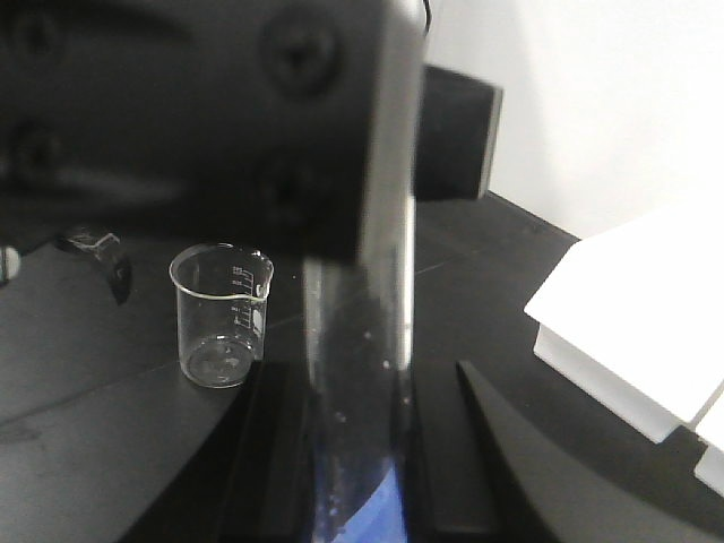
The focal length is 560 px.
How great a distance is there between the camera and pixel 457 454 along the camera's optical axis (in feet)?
0.294

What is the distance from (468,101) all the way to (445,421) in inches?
2.09

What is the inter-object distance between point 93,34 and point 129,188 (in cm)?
2.3

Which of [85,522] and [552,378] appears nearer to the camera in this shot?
[85,522]

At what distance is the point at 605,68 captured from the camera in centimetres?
68.7

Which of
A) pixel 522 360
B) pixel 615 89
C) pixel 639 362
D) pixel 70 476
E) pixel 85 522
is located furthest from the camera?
pixel 615 89

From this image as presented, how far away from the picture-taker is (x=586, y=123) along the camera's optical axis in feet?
2.368

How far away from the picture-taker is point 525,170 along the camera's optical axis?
0.806m

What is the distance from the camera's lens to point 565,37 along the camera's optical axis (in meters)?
0.719

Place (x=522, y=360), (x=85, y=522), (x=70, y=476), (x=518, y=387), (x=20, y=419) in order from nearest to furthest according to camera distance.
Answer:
(x=85, y=522) < (x=70, y=476) < (x=20, y=419) < (x=518, y=387) < (x=522, y=360)

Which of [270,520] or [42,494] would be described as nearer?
[270,520]

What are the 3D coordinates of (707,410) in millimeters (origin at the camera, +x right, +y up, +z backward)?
(259, -115, -423)

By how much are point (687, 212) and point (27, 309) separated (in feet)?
2.324

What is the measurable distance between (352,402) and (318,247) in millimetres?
49

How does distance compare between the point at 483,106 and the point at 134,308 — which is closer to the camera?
the point at 483,106

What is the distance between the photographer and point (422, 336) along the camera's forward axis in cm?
58.7

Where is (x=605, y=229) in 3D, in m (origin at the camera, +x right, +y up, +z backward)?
(0.321, 0.035, -0.739)

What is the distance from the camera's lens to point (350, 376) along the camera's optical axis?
3.76 inches

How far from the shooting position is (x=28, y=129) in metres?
0.053

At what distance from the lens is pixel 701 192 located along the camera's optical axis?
24.99 inches

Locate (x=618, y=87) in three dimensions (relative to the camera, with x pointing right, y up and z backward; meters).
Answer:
(0.310, 0.203, -0.680)

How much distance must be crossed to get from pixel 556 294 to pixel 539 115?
0.351 m
